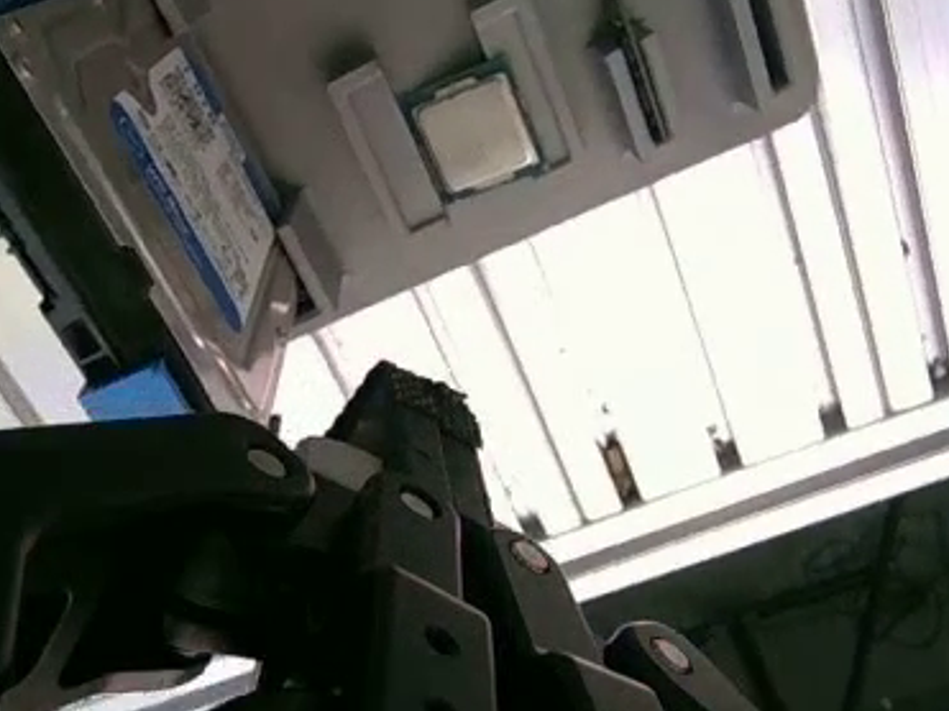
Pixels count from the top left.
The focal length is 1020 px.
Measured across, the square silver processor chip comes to 32 mm.
